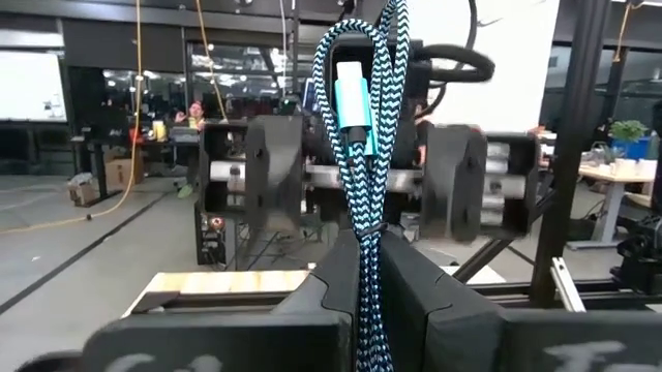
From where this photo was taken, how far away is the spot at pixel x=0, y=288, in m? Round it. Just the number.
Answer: 2.1
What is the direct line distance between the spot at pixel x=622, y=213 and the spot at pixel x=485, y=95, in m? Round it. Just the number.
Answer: 1.8
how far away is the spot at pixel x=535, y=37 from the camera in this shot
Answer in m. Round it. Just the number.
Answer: 3.6
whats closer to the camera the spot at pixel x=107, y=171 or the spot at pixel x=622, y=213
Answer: spot at pixel x=622, y=213
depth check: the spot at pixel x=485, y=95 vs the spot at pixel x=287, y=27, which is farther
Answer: spot at pixel x=287, y=27
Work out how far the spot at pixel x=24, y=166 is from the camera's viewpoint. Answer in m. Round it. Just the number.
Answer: 4.3
